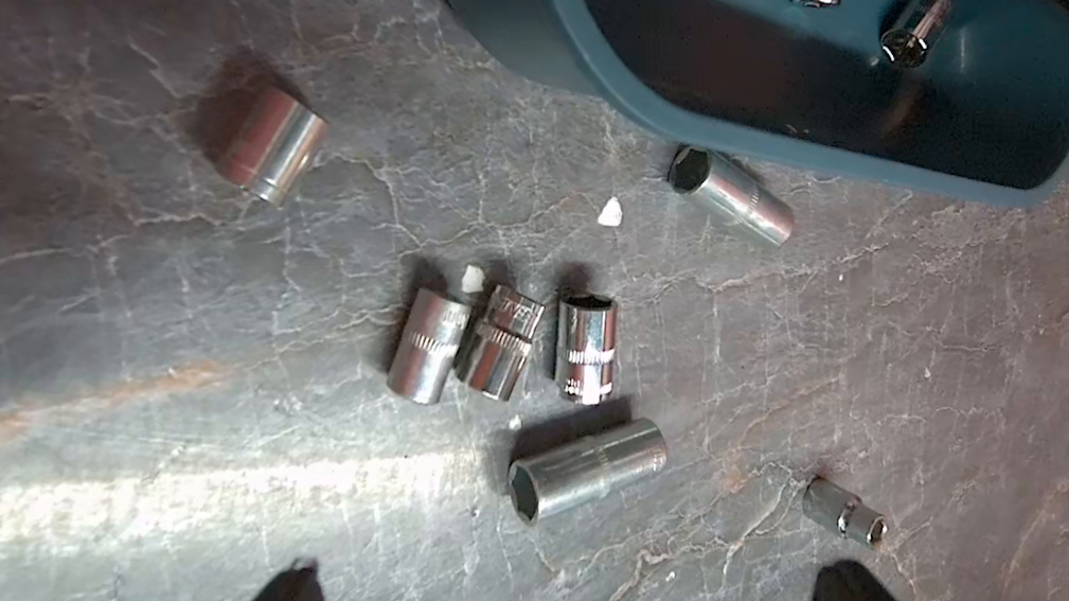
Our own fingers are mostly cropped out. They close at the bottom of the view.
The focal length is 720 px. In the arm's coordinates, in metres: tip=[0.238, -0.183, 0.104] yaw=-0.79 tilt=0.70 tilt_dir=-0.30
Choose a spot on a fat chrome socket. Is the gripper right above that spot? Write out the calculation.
Fat chrome socket: pixel (587, 317)
Where the gripper would land: (331, 367)
Offset right in the image ≈ 0.066 m
Offset up in the image ≈ 0.002 m
Image right, in the arm's axes = (cos(yaw), sin(yaw)) = (cos(-0.79), sin(-0.79)) = (0.704, -0.710)
Image up, in the arm's axes = (-sin(yaw), cos(yaw)) = (0.710, 0.704)
Move = offset right × image right + offset up × image up = 0.066 × (0.704, -0.710) + 0.002 × (0.710, 0.704) = (0.048, -0.045) m
Goal = tip + move = (0.238, -0.183) + (0.048, -0.045) = (0.286, -0.228) m
Length of the move = √(0.048² + (-0.045)²) = 0.066 m
Lined up (within 0.02 m)? 0.066 ≥ 0.02, so no
